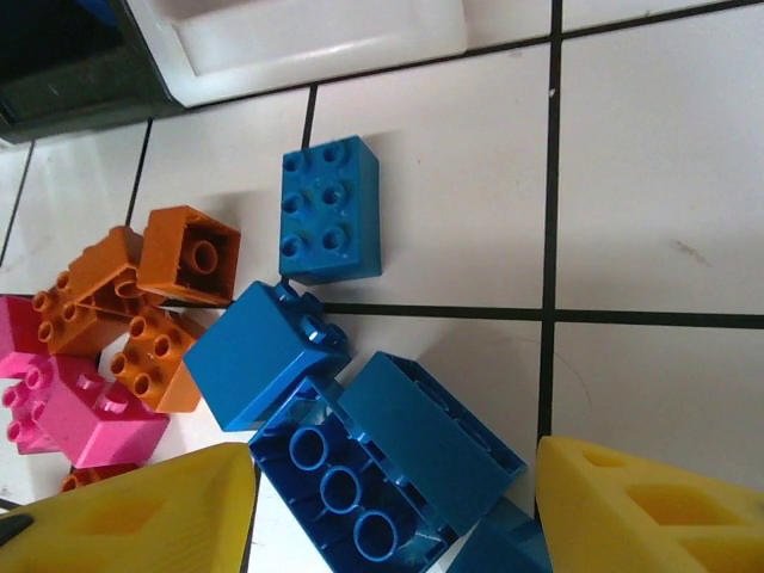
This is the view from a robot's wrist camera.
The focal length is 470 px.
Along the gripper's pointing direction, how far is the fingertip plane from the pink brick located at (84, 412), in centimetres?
Approx. 6.5 centimetres

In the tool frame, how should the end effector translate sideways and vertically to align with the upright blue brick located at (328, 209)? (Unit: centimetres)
Left 2.1 centimetres; up 2.5 centimetres

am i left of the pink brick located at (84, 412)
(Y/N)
N

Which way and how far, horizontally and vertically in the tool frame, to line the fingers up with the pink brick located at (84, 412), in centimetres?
Left 11.1 centimetres; down 4.4 centimetres

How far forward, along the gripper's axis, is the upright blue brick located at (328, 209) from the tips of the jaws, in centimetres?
Approx. 9.1 centimetres

